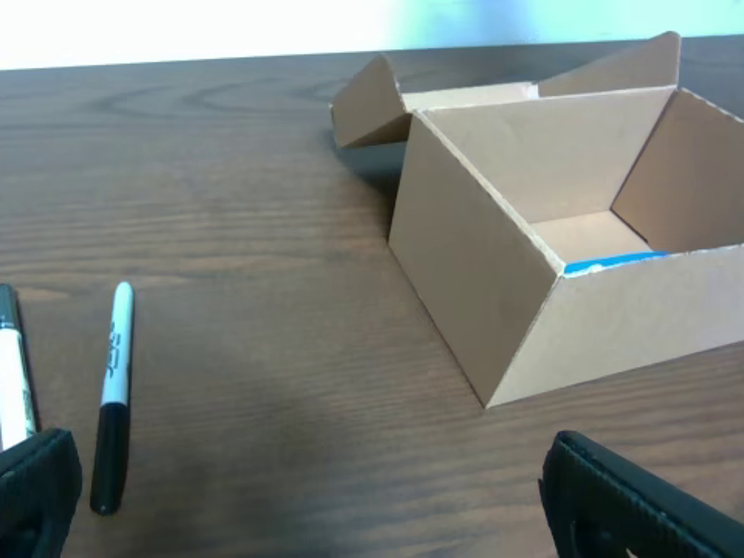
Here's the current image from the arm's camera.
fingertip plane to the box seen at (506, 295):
133 mm
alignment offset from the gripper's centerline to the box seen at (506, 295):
92 mm to the right, 35 mm down
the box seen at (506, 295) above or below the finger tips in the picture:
above
